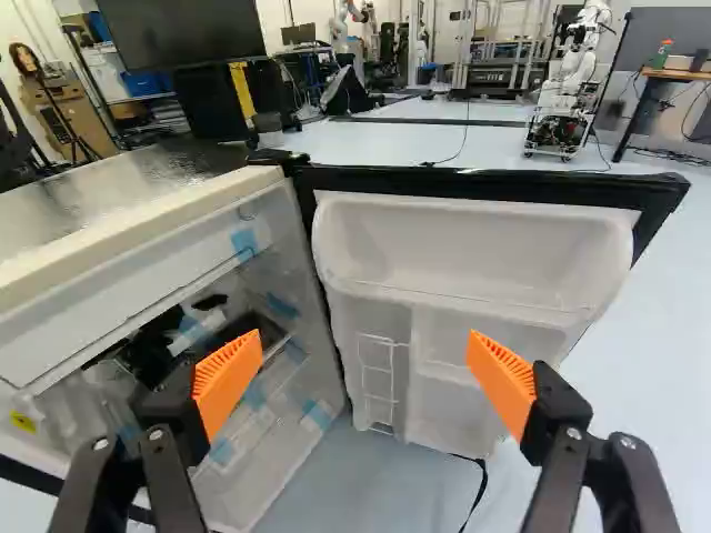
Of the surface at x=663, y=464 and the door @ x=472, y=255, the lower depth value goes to the door @ x=472, y=255.
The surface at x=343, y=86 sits 4665 mm from the camera.
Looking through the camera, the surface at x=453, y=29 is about 6812 mm away.
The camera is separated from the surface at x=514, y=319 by 367 mm.
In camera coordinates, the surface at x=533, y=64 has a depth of 4551 mm.
